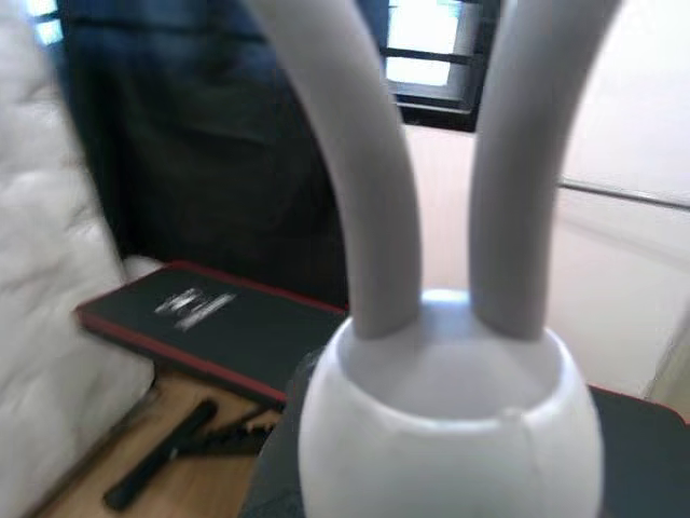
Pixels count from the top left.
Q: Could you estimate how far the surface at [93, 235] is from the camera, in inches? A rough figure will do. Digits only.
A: 37
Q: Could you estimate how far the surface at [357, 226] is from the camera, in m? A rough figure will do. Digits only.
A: 0.06
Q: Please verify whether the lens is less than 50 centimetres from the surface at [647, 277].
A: No
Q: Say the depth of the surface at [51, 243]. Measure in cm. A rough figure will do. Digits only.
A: 85
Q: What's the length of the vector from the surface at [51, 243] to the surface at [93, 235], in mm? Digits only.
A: 102
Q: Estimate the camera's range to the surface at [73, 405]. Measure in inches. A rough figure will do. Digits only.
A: 35
